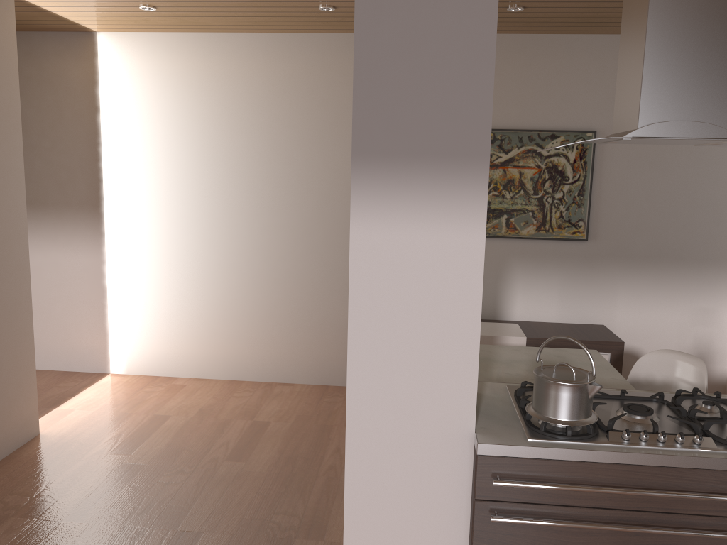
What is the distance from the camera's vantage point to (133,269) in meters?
5.05

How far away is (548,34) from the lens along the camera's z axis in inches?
177

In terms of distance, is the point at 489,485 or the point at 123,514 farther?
the point at 123,514

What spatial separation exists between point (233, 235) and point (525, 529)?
3.56 meters

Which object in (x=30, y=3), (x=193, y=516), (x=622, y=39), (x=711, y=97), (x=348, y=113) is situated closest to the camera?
(x=711, y=97)

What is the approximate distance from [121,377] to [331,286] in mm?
1878

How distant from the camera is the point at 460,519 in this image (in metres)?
1.98

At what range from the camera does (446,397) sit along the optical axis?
1.93m

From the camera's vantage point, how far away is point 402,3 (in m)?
1.77

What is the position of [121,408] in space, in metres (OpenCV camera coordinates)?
(-1.72, 0.96, 4.46)

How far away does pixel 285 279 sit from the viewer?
4.95 m

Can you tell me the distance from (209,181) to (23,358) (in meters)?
1.84

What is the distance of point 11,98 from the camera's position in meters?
3.60

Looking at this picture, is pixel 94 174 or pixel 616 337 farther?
pixel 94 174

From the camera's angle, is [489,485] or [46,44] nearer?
[489,485]

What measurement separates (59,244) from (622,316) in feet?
14.6

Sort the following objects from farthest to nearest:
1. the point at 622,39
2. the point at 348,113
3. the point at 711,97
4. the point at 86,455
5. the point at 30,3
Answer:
the point at 348,113
the point at 30,3
the point at 86,455
the point at 622,39
the point at 711,97

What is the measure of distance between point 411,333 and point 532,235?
3.05 metres

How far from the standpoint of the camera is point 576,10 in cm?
386

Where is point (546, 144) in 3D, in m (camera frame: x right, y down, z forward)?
(1.33, -0.94, 4.59)

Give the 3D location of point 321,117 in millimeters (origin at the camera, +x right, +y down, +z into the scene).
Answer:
(-312, -1165, 4728)

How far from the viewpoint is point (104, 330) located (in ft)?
16.9

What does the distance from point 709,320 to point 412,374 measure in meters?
3.68
